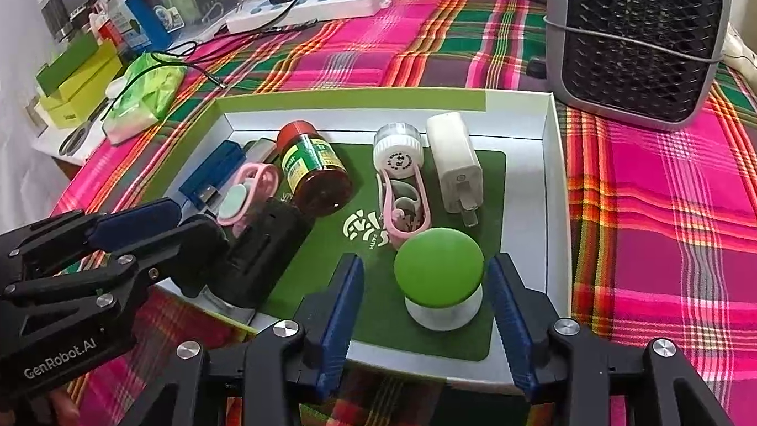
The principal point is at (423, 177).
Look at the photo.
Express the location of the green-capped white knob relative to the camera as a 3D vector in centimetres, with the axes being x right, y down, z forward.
0.6, 3.8, 11.6
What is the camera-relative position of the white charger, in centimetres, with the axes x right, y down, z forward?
1.4, -0.3, 14.7
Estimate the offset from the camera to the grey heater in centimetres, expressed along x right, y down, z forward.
11.9, -8.5, 14.6
